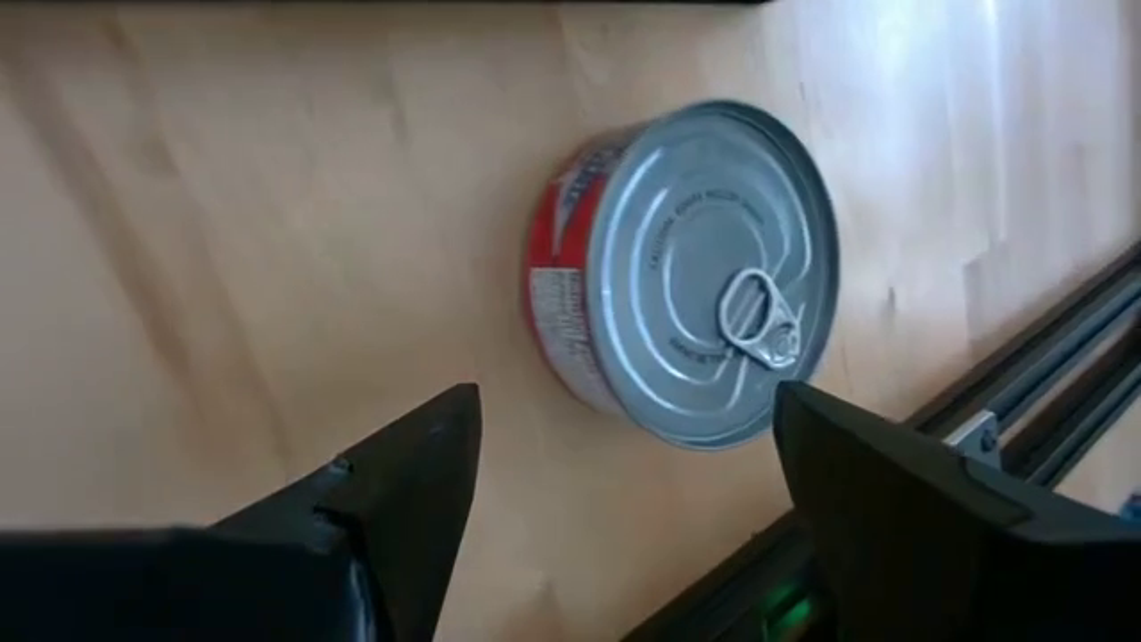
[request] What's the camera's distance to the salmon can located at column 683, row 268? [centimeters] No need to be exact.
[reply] The depth of the salmon can located at column 683, row 268 is 14 cm.
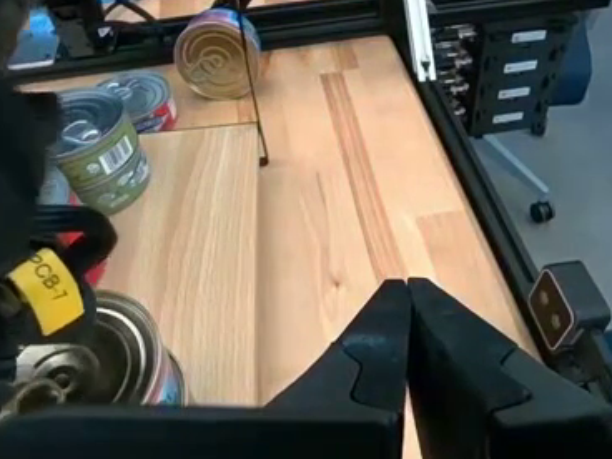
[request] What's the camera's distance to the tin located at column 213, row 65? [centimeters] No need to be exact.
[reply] The depth of the tin located at column 213, row 65 is 55 cm.
